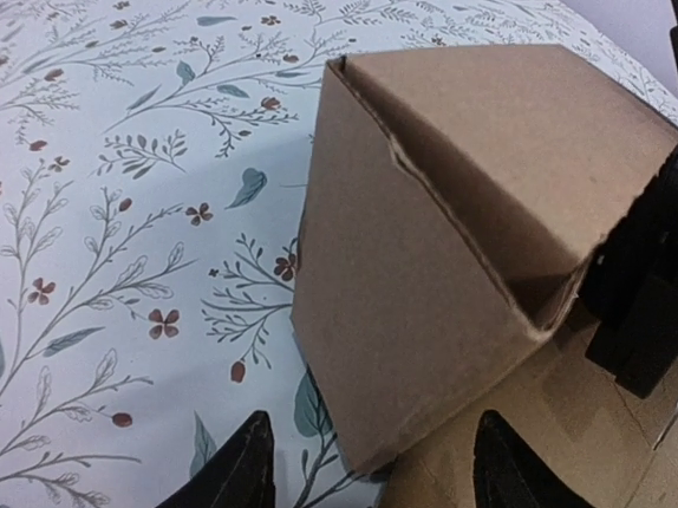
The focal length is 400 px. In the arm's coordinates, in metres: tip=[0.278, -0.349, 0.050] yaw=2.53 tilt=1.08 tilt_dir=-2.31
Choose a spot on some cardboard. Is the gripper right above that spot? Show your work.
Cardboard: pixel (474, 171)
Spot straight below the gripper: (376, 434)
Gap right in the picture ≈ 0.001 m
Gap up in the picture ≈ 0.030 m
Picture right, in the arm's axes = (cos(yaw), sin(yaw)) = (cos(2.53), sin(2.53)) = (-0.819, 0.574)
Picture up, in the arm's axes = (-sin(yaw), cos(yaw)) = (-0.574, -0.819)
Move = gap right × picture right + gap up × picture up = 0.001 × (-0.819, 0.574) + 0.030 × (-0.574, -0.819) = (-0.018, -0.024) m
Goal = tip + move = (0.278, -0.349) + (-0.018, -0.024) = (0.260, -0.373) m
Distance to move = √((-0.018)² + (-0.024)²) = 0.030 m
Lined up (within 0.02 m)? 0.030 ≥ 0.02, so no
